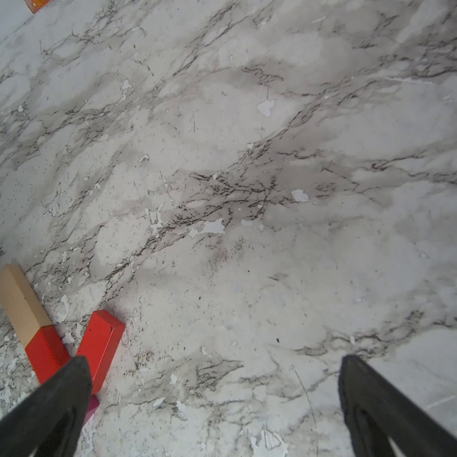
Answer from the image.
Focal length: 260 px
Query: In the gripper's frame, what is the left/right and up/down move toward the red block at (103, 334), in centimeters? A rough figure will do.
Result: Go 9cm to the left and 9cm down.
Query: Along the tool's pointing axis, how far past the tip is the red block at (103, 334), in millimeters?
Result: 98mm along the approach axis.
